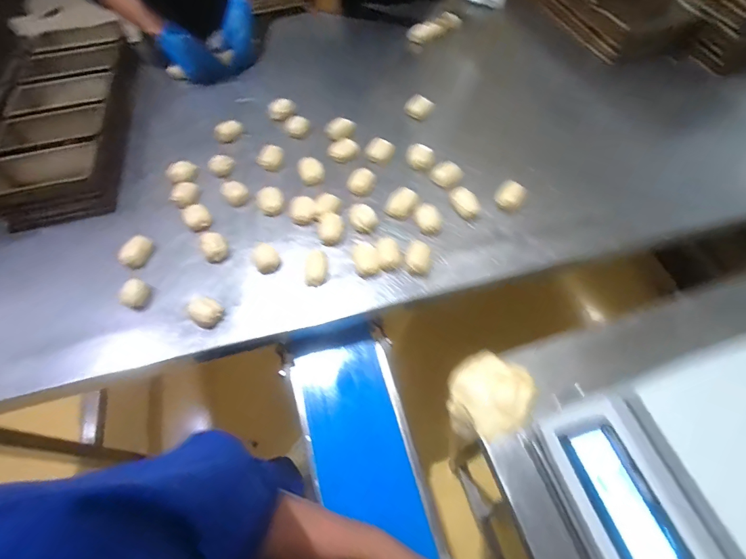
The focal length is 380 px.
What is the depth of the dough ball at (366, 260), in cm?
67.6
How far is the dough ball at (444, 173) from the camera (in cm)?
78.3
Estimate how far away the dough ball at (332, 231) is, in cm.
72.4
